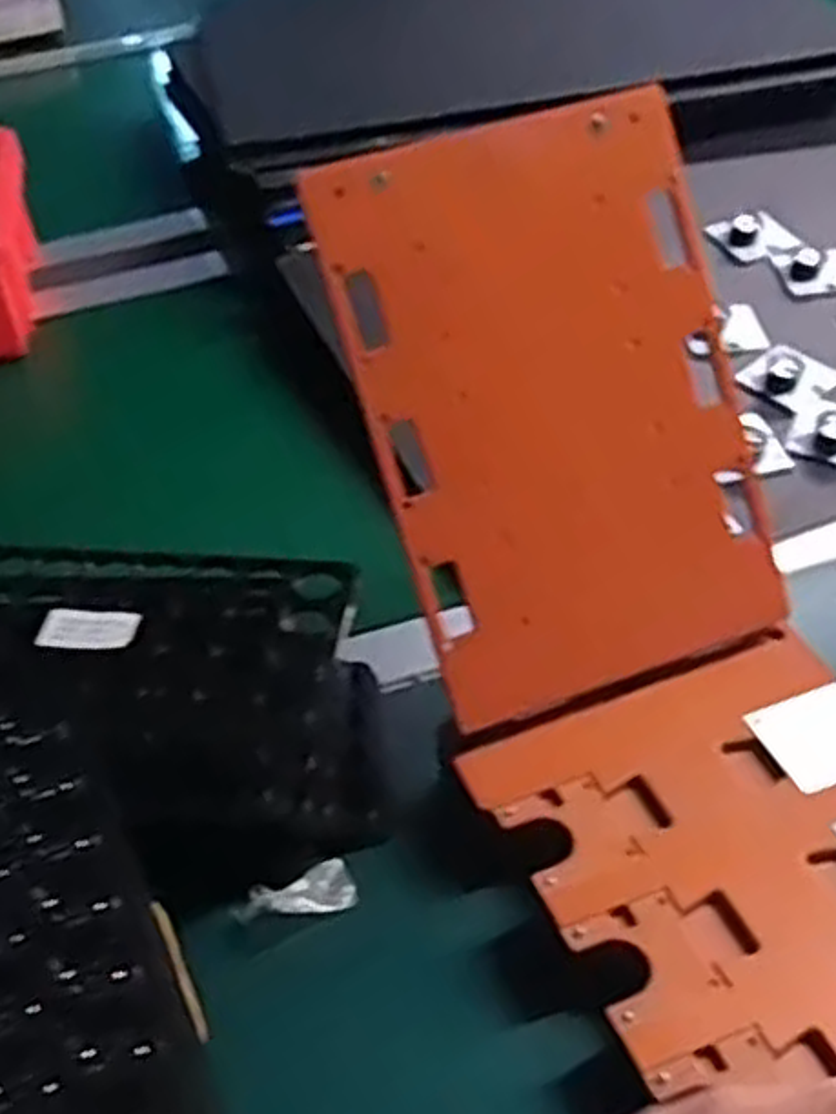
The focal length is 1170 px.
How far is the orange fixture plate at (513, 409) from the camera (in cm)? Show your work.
Edges: (476, 126), (623, 687)
Real span ≈ 24.7 cm
Span in pixels = √((623 - 476)² + (687 - 126)²) = 580 px
Distance = focal length × real span / span in pixels = 1170 × 24.7 / 580 = 49.8 cm
